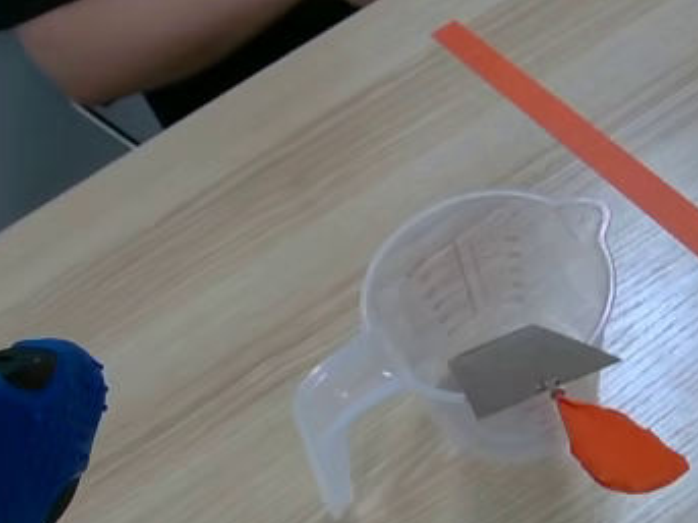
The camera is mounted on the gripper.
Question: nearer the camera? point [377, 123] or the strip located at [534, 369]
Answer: strip located at [534, 369]

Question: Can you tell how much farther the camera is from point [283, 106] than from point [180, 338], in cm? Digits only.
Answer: 9.6

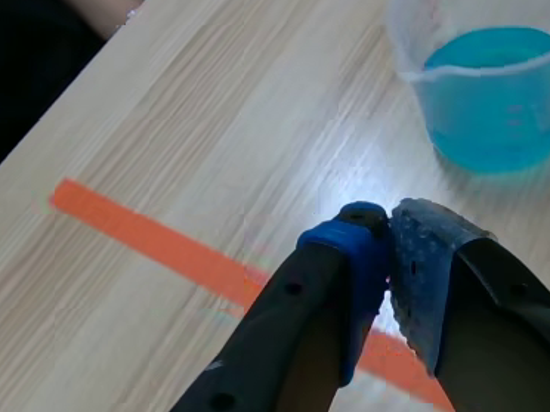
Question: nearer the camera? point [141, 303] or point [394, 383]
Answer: point [394, 383]

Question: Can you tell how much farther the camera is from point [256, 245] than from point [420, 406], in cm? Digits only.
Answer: 7.3

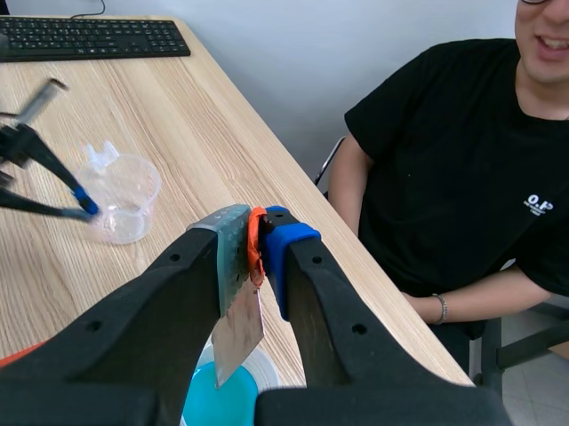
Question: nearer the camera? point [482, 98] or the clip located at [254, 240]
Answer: clip located at [254, 240]

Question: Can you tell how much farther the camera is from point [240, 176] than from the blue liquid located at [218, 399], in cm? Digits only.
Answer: 21.9

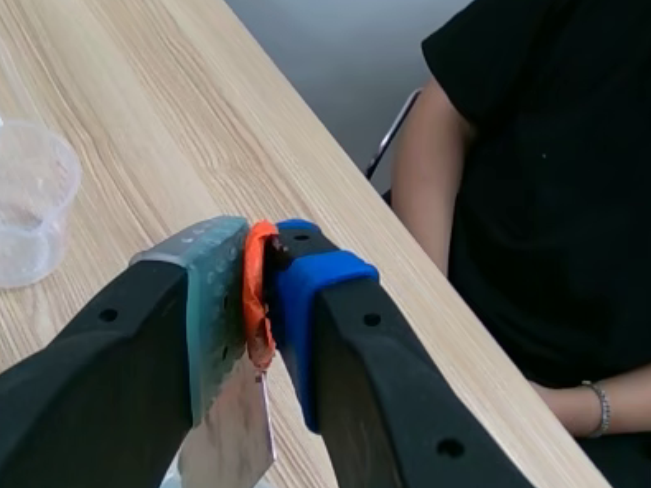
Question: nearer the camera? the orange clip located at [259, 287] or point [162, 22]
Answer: orange clip located at [259, 287]

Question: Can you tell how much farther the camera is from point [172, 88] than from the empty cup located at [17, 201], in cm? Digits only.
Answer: 12.8

